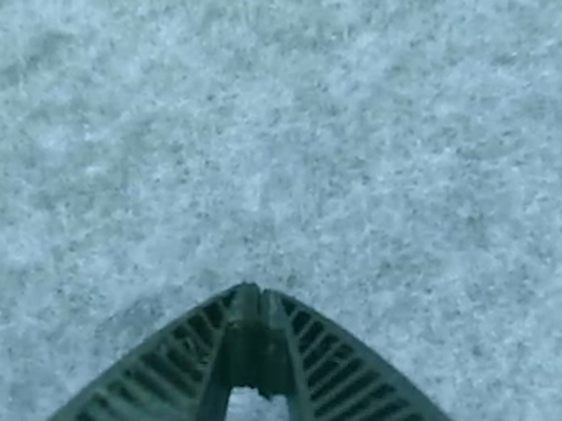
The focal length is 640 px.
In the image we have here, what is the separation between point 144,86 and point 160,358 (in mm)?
73

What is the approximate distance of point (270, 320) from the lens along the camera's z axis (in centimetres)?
11.7

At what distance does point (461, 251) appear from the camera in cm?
13.8

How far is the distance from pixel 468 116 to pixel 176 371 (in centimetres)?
8.3

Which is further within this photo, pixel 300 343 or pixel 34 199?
pixel 34 199

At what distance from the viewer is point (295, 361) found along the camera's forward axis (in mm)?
106

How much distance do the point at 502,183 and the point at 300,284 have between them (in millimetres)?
49

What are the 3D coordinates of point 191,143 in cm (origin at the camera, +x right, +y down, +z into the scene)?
(-2.1, -1.6, 15.0)

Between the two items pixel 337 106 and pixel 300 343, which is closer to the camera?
pixel 300 343

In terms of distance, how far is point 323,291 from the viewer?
0.141 m

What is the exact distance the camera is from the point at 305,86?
0.148 meters

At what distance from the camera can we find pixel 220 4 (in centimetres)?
15.4

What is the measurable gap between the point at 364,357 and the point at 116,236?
7.0 cm

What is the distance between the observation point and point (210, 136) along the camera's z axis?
14.9 centimetres

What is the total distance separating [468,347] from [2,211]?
11.0 cm

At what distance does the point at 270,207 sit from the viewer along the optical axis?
0.145 metres

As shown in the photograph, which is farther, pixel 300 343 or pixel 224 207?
pixel 224 207

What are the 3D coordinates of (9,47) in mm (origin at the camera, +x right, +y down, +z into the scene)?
(-67, -40, 161)

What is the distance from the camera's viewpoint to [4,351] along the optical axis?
0.487ft

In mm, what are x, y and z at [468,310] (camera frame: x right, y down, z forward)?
(40, 21, 136)

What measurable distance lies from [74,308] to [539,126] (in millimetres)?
111
